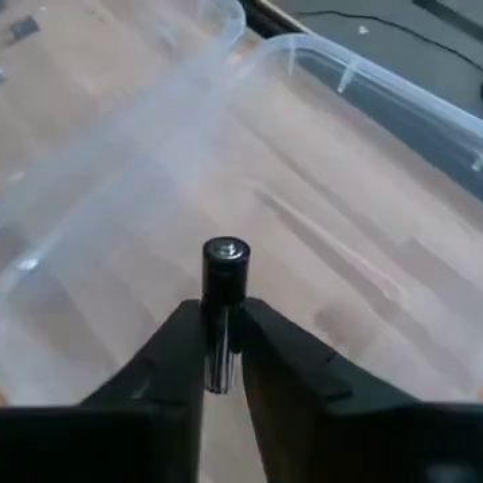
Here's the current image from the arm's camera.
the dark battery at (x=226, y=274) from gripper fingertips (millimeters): 17
